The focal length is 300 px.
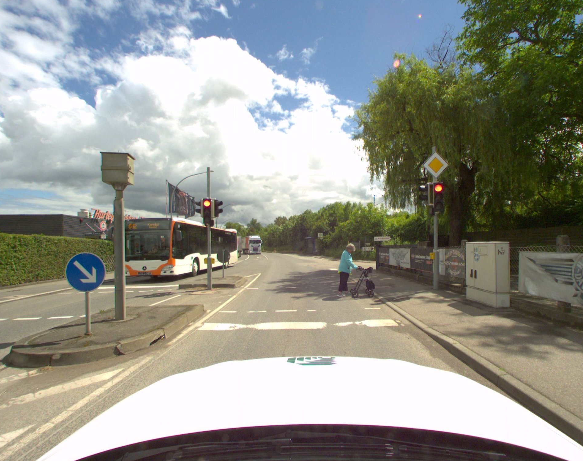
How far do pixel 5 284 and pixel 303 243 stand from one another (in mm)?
51115

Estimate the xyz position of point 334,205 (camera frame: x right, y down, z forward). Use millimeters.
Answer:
(7344, -4076, 49407)

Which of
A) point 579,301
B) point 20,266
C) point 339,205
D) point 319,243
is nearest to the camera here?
point 579,301

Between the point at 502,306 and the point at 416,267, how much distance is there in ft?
16.8

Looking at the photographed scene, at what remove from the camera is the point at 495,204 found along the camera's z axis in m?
15.9

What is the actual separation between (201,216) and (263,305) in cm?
452

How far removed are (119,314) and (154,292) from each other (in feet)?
17.0

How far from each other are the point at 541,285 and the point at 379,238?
93.0 ft

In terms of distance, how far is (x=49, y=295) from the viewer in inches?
419

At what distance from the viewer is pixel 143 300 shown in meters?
8.83

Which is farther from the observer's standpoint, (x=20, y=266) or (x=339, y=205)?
(x=339, y=205)

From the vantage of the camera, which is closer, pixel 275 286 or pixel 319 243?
pixel 275 286

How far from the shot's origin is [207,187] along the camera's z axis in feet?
34.9

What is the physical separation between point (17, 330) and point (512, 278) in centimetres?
991

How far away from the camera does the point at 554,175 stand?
17471 millimetres

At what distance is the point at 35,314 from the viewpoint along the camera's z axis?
292 inches

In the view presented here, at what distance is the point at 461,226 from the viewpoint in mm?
19487

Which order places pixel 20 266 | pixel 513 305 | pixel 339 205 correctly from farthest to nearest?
pixel 339 205 → pixel 20 266 → pixel 513 305

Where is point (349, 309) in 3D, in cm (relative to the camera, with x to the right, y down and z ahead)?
(138, 184, 681)

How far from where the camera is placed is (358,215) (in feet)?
115

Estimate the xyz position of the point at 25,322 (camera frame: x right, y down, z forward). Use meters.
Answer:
(-5.67, 1.96, 6.61)

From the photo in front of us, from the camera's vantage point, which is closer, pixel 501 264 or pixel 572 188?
pixel 501 264

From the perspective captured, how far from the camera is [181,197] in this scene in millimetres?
33393
